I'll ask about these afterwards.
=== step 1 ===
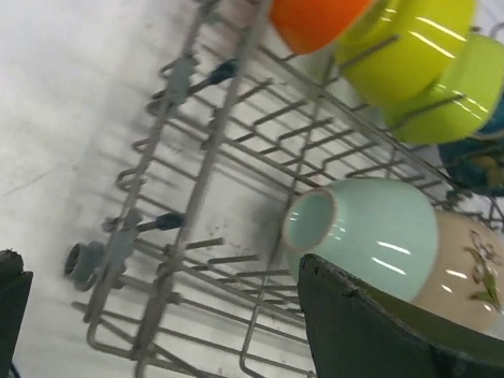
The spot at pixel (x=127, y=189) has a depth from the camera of 35 cm.
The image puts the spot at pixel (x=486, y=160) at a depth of 47 cm.
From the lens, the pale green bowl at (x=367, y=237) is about 32 cm away.
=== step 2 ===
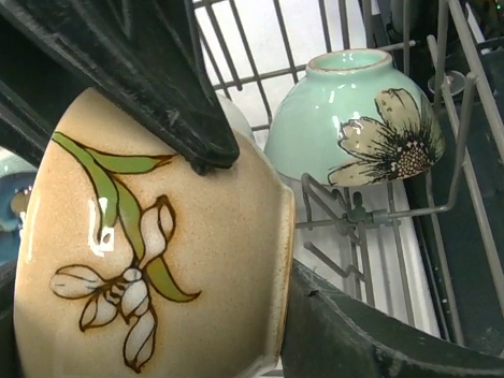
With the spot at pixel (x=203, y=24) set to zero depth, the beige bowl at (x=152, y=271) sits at -48 cm.
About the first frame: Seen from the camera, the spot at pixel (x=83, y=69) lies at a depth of 33 cm.
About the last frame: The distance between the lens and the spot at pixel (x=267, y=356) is 12 cm.
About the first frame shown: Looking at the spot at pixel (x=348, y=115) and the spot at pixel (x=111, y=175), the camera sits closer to the spot at pixel (x=111, y=175).
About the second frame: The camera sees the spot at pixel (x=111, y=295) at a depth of 10 cm.
